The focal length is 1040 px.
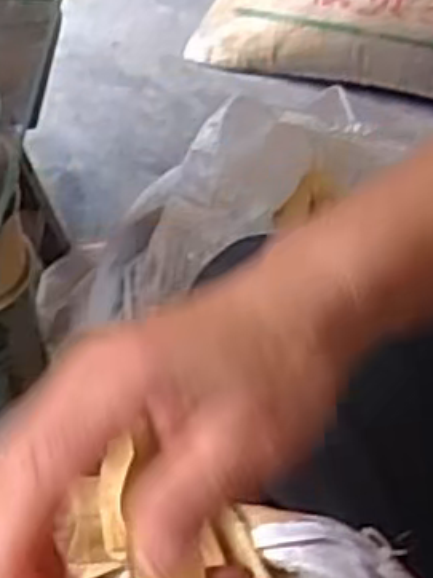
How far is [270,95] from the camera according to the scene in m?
1.272

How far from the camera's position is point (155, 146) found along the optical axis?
1.206 meters

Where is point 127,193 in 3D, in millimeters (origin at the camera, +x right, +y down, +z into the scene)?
(-101, -108, 1171)

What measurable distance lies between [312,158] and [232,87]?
0.426 meters

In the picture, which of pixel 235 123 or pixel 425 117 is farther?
pixel 425 117

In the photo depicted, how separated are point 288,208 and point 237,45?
0.439 meters

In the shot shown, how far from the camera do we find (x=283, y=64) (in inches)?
50.09

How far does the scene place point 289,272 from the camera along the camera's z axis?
12.97 inches

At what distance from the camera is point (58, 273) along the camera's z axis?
1.009 meters

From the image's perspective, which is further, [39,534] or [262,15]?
[262,15]

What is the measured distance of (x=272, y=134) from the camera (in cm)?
90.1

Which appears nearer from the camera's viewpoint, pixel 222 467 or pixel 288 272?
pixel 222 467

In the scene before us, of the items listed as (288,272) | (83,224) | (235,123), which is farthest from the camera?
(83,224)

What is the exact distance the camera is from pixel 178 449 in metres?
0.291

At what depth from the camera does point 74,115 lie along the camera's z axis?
1256 mm

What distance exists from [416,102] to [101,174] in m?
0.395

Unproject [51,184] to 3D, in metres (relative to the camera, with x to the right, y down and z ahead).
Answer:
(-0.186, -0.118, 1.165)

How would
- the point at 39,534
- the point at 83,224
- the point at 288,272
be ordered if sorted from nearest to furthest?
the point at 39,534 → the point at 288,272 → the point at 83,224

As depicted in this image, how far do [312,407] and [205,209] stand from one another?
580 millimetres

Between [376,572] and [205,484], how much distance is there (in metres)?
0.193

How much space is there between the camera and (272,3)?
4.052 feet

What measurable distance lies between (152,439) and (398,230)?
11.0cm

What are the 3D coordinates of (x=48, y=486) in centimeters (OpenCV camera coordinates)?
(-4.6, 5.4, 28.3)
